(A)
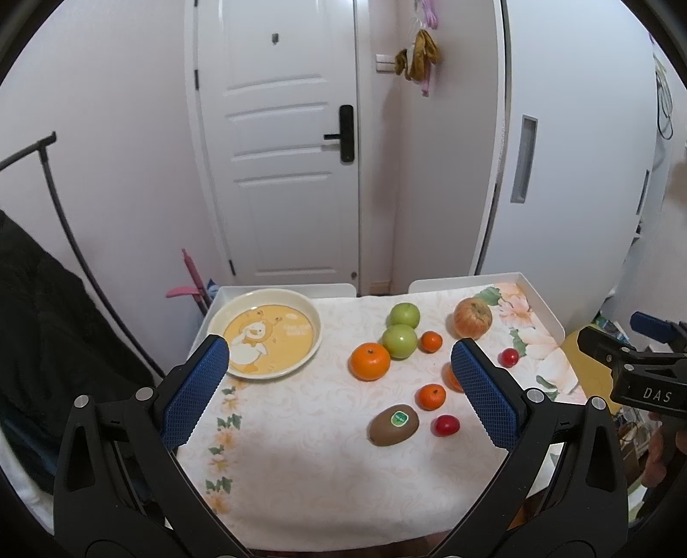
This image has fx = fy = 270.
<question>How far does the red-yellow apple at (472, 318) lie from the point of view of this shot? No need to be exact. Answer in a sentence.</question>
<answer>I'd estimate 15 inches.</answer>
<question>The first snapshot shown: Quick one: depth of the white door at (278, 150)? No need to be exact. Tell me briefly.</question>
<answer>Close to 43 inches.</answer>
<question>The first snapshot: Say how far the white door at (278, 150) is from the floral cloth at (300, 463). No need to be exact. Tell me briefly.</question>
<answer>Approximately 47 inches.</answer>
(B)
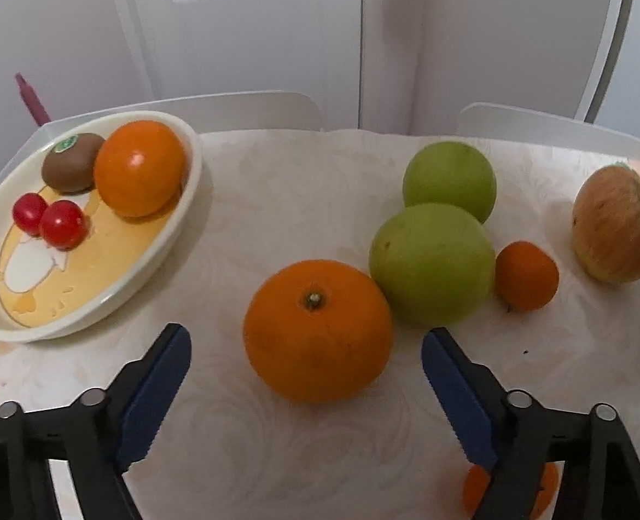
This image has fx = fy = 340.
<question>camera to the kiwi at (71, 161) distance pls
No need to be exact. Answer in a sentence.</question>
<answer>The camera is 7 inches from the kiwi at (71, 161).</answer>
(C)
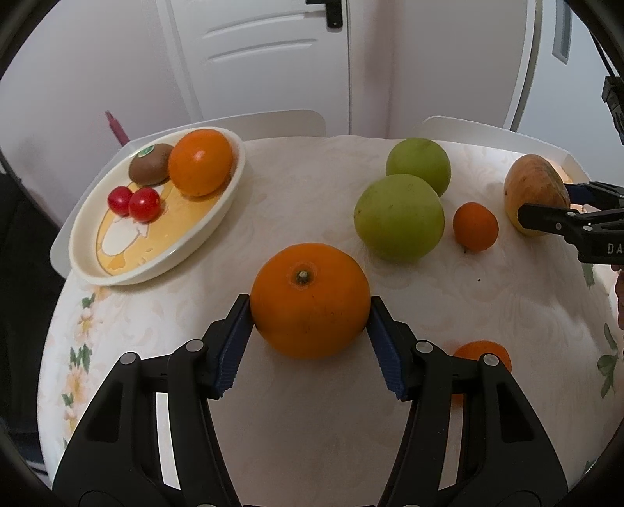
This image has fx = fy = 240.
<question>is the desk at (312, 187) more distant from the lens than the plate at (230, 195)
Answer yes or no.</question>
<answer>Yes.</answer>
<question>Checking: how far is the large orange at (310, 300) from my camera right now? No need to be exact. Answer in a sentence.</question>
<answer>It's roughly 4 inches from the lens.</answer>
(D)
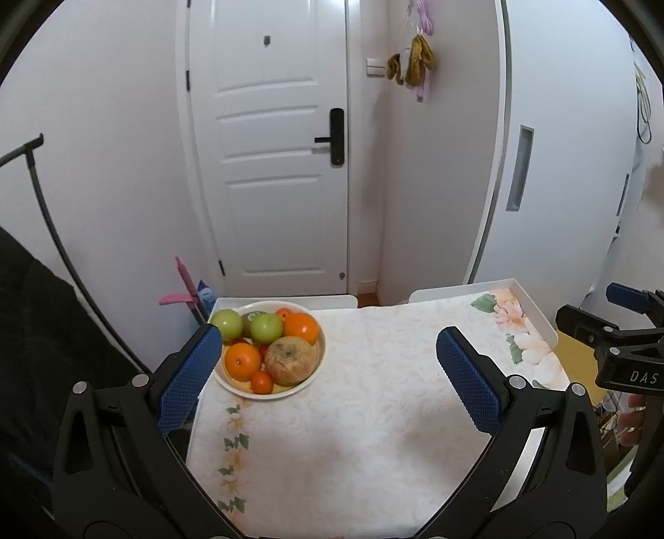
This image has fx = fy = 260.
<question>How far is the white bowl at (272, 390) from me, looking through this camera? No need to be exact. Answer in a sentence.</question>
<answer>The camera is 12 inches from the white bowl at (272, 390).</answer>
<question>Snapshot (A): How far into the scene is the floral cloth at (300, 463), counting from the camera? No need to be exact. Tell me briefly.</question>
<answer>About 10 inches from the camera.</answer>
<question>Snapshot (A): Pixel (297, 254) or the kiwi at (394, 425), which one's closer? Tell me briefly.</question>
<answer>The kiwi at (394, 425), it seems.</answer>
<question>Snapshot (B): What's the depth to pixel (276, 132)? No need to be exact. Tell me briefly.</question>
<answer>9 inches.</answer>
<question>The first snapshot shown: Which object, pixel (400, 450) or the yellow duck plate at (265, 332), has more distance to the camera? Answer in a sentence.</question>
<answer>The more distant is the yellow duck plate at (265, 332).</answer>
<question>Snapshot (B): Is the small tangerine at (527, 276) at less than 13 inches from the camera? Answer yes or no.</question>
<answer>Yes.</answer>
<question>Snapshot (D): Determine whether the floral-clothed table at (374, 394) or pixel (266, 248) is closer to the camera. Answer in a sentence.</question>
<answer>The floral-clothed table at (374, 394) is nearer the lens.</answer>
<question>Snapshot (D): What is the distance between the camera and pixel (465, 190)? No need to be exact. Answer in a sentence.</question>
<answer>The camera is 21 inches from pixel (465, 190).</answer>
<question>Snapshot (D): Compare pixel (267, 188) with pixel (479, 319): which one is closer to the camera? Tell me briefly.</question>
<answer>pixel (479, 319)</answer>
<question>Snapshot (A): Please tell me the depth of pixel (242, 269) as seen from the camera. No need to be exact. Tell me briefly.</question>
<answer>58 inches or so.</answer>
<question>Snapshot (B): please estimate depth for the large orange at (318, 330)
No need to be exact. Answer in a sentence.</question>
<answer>That's 4 inches.</answer>
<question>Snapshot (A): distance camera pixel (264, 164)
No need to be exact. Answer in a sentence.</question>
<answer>Pixel (264, 164) sits about 44 inches away.</answer>
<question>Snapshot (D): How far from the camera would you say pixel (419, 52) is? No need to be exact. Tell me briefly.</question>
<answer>19 inches from the camera.</answer>
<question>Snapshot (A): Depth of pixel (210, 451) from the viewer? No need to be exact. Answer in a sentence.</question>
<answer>That's 10 inches.</answer>
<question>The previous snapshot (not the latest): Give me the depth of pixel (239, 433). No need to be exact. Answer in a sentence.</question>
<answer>Its depth is about 4 inches.</answer>
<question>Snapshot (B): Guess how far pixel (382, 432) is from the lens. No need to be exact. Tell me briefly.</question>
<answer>Looks like 5 inches.</answer>
